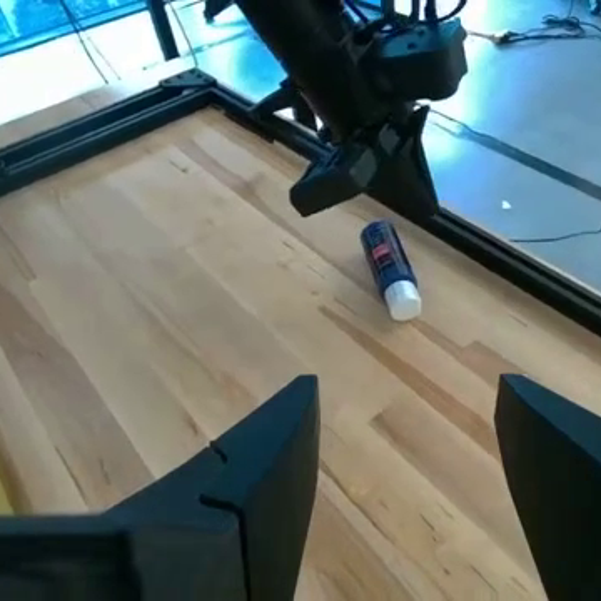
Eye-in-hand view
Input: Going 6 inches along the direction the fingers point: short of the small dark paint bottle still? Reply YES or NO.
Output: YES
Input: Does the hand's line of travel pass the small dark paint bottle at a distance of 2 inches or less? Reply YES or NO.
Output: NO
